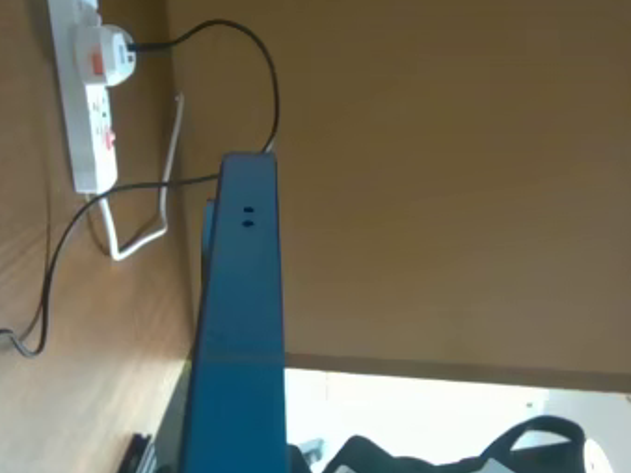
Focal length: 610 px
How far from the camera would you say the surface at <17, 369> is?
45 cm.

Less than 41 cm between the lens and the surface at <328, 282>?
No.

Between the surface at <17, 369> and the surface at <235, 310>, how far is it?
42 cm.

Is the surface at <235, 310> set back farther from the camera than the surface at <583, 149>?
No.

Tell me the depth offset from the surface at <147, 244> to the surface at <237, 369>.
-70 cm.

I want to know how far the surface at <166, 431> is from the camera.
88 cm.

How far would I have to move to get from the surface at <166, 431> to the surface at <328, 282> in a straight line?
35 cm.

